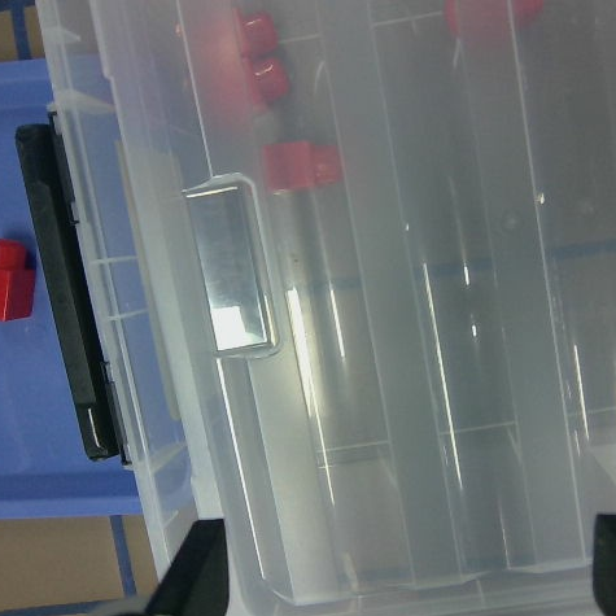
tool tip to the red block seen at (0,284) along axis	275 mm
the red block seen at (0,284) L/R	Left
